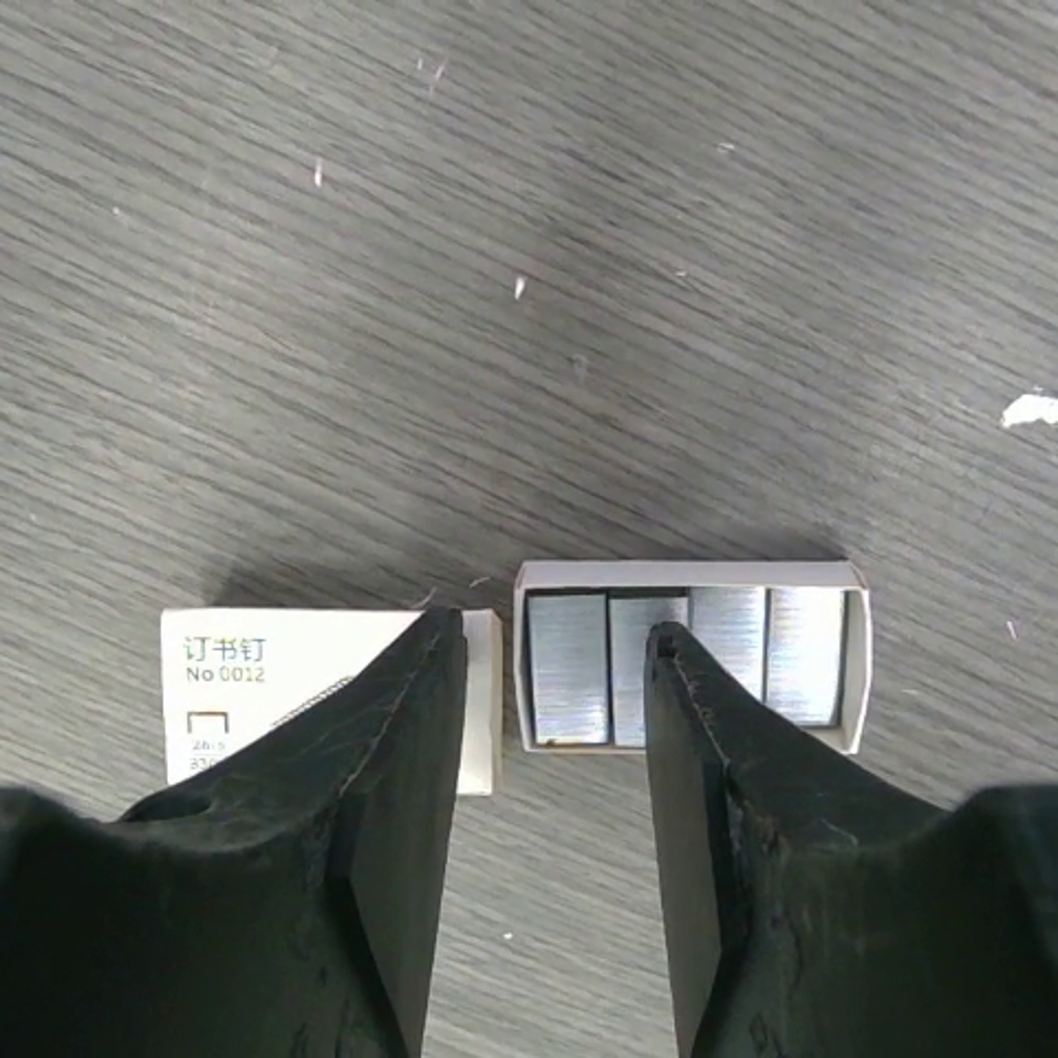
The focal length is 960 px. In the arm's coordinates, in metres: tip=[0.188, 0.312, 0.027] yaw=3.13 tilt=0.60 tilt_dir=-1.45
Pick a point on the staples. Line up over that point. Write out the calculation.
Staples: at (776, 655)
Spot straight below the gripper: (555, 619)
Gap right in the image ~ 0.036 m
Gap up in the image ~ -0.006 m
Image right, in the arm's axes = (cos(yaw), sin(yaw)) = (cos(3.13), sin(3.13)) = (-1.000, 0.012)
Image up, in the arm's axes = (-sin(yaw), cos(yaw)) = (-0.012, -1.000)
Move = gap right * image right + gap up * image up = 0.036 * (-1.000, 0.012) + (-0.006) * (-0.012, -1.000) = (-0.036, 0.006) m
Goal = tip + move = (0.188, 0.312) + (-0.036, 0.006) = (0.152, 0.318) m
Distance to move = sqrt((-0.036)**2 + 0.006**2) = 0.036 m
Already lined up (within 0.02 m)? 0.036 >= 0.02, so no
